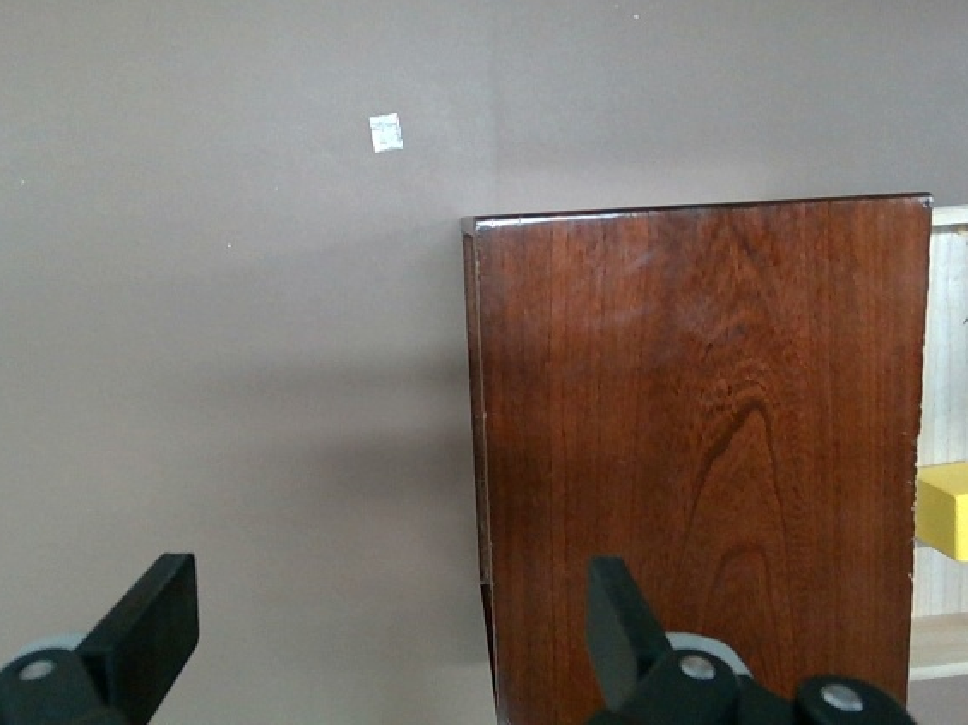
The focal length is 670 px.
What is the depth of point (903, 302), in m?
0.374
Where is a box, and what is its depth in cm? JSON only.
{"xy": [705, 436], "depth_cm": 38.4}
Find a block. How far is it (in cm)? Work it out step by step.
Location: (948, 509)
Edge pixels: (946, 463), (946, 554)
Span in pixels = 554 - 463 = 91 px
True span: about 6.6 cm
Distance = focal length * true span / span in pixels = 670 * 6.6 / 91 = 48.6 cm
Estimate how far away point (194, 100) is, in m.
0.553
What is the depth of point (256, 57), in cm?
54.8
